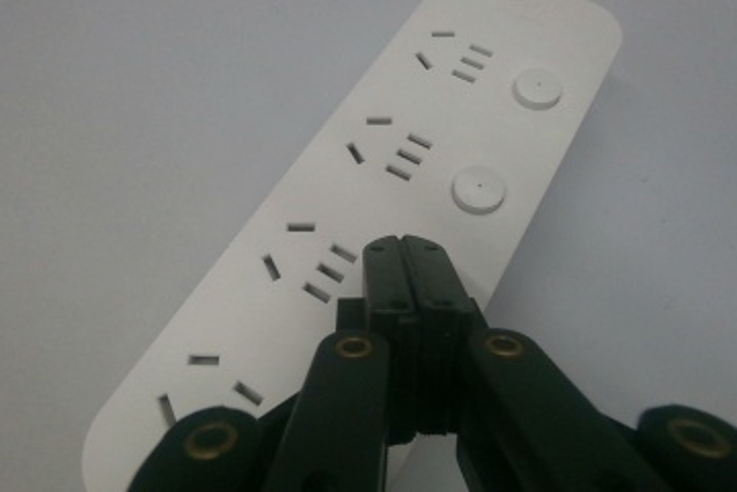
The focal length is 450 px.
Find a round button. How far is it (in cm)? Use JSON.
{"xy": [478, 187], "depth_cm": 12.4}
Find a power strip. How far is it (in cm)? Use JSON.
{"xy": [432, 158], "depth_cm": 13.0}
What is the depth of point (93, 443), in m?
0.102
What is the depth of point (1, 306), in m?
0.149
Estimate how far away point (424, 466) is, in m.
0.120
